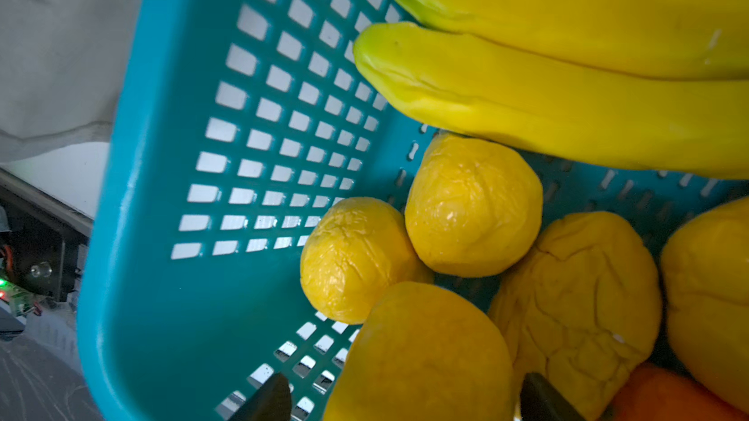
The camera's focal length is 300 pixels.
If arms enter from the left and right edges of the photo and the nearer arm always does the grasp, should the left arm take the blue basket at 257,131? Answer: yes
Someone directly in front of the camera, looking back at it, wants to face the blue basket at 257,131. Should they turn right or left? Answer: right
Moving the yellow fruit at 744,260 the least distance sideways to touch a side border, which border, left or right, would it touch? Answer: right
